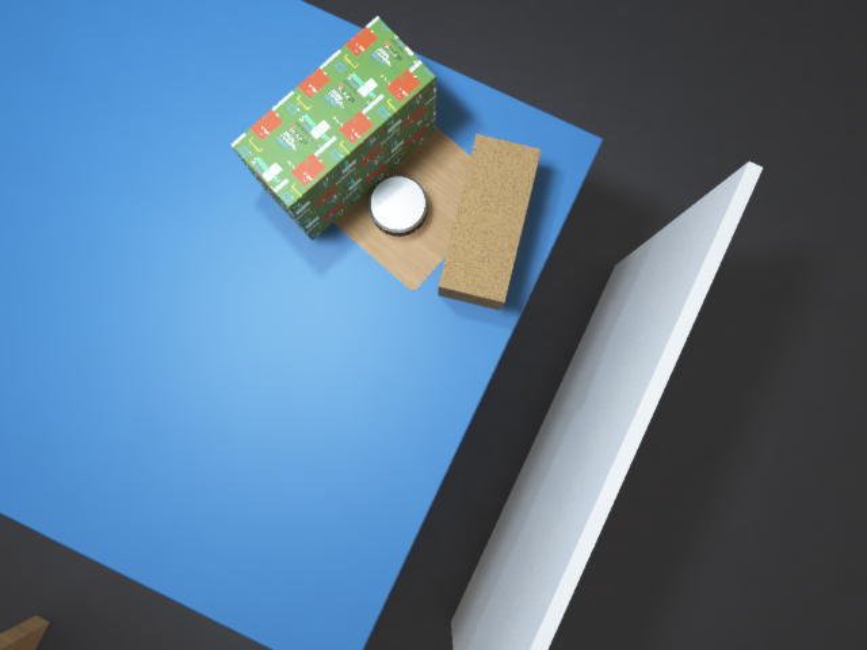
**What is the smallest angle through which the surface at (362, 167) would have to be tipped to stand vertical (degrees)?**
about 0 degrees

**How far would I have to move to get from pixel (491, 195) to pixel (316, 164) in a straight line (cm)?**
about 24.7 cm

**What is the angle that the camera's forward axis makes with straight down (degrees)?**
about 6 degrees

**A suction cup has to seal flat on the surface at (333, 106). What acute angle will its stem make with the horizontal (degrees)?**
about 90 degrees

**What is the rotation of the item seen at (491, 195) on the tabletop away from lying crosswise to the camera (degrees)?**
about 76 degrees

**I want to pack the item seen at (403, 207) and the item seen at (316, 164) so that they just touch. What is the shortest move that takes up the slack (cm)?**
about 0.8 cm

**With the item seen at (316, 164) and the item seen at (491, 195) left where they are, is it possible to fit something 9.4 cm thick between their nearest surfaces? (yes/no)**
no

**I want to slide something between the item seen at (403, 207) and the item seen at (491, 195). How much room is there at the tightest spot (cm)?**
about 4.4 cm

